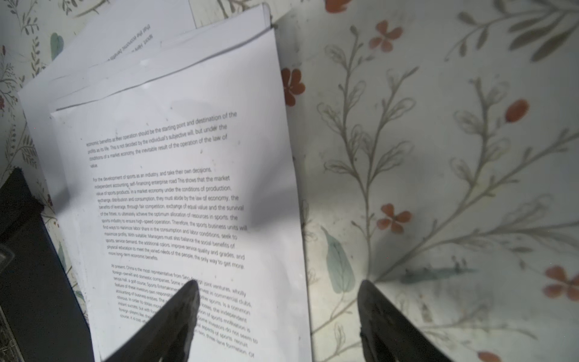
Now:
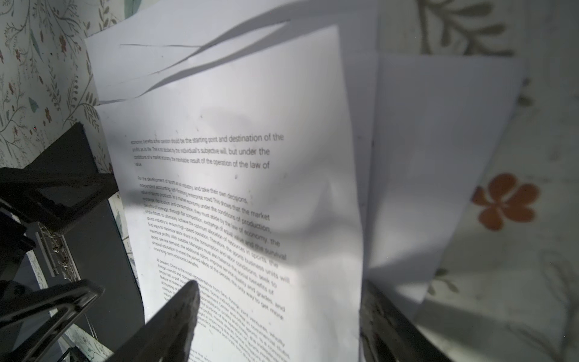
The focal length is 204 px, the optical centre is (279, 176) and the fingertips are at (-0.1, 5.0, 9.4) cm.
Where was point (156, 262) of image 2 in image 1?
[111, 268]
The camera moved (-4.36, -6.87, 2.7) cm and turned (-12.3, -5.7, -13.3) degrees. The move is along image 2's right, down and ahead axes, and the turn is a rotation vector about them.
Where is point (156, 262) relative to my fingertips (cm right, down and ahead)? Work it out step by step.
Match in image 1: (111, 268)
Lens distortion: small
With the camera's turn undone = (111, 268) rotated by (12.3, 5.7, 13.3) degrees = (140, 182)
Disparity in y = 182 - 262 = -80 px
Pixels from centre = 182 - 176 = 6 px
Depth = (focal length × move down - pixels from centre × move ahead) / disparity = (204 × (-6.87) - 6 × 2.7) / (-80) = (-1401.48 - 16.2) / (-80) = -1417.68 / (-80) = 17.7 cm
Right of the camera ≈ -10.6 cm
Down from the camera ≈ 7.0 cm
From the fingertips = (right, down, depth) - fingertips = (-10.6, 7.0, 17.7) - (-0.1, 5.0, 9.4) = (-10.5, 2.0, 8.3) cm
If I closed now, would that point be between the fingertips? no
